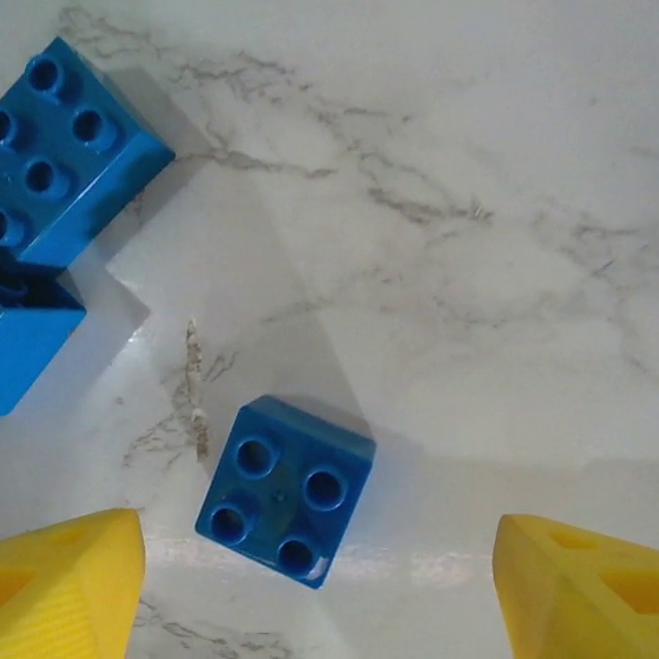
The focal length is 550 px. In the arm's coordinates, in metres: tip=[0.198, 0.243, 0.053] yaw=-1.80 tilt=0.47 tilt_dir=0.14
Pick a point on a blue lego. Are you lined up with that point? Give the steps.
Blue lego: at (293, 471)
Spot straight below the gripper: (336, 507)
Error right in the picture ≈ -0.010 m
Error up in the picture ≈ 0.006 m
Picture right, in the arm's axes = (cos(yaw), sin(yaw)) = (cos(-1.80), sin(-1.80)) = (-0.227, -0.974)
Picture up, in the arm's axes = (-sin(yaw), cos(yaw)) = (0.974, -0.227)
Move = error right · picture right + error up · picture up = -0.010 · (-0.227, -0.974) + 0.006 · (0.974, -0.227) = (0.008, 0.008) m
Goal = tip + move = (0.198, 0.243) + (0.008, 0.008) = (0.206, 0.251) m
Distance to move = √(0.008² + 0.008²) = 0.011 m
Lined up (within 0.02 m)? 0.011 < 0.02, so yes
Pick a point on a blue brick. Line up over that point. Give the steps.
Blue brick: at (54, 160)
Spot straight below the gripper: (336, 507)
Error right in the picture ≈ -0.065 m
Error up in the picture ≈ 0.075 m
Picture right, in the arm's axes = (cos(yaw), sin(yaw)) = (cos(-1.80), sin(-1.80)) = (-0.227, -0.974)
Picture up, in the arm's axes = (-sin(yaw), cos(yaw)) = (0.974, -0.227)
Move = error right · picture right + error up · picture up = -0.065 · (-0.227, -0.974) + 0.075 · (0.974, -0.227) = (0.088, 0.046) m
Goal = tip + move = (0.198, 0.243) + (0.088, 0.046) = (0.286, 0.289) m
Distance to move = √(0.088² + 0.046²) = 0.099 m
Lined up already (within 0.02 m)? 0.099 ≥ 0.02, so no
